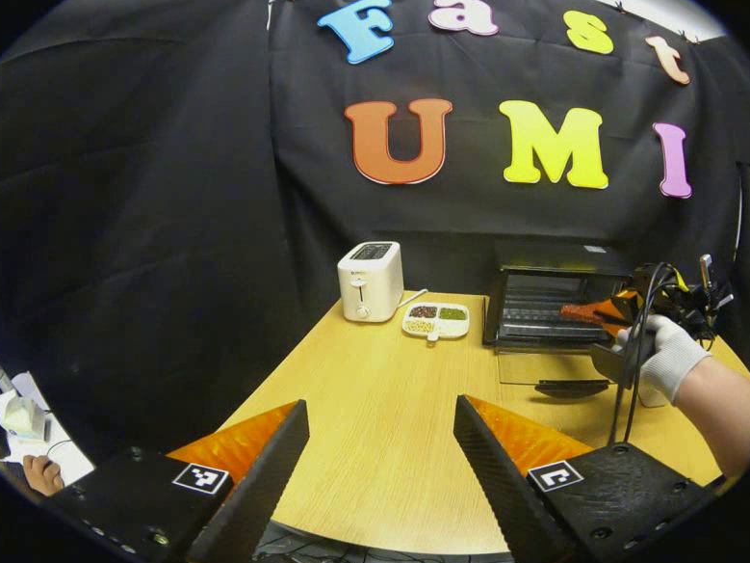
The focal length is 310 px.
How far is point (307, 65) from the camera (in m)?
0.71
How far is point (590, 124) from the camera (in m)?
0.66
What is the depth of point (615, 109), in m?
0.61
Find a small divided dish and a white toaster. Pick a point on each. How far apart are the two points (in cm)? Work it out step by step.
Small divided dish: pixel (436, 320), depth ≈ 67.0 cm
White toaster: pixel (372, 275), depth ≈ 65.0 cm
Difference in the image plane ≈ 18.2 cm
Depth difference = 67.0 − 65.0 = 2.0 cm
Distance = √(difference in the image plane² + depth difference²) = √(18.2² + 2.0²) = 18.3 cm
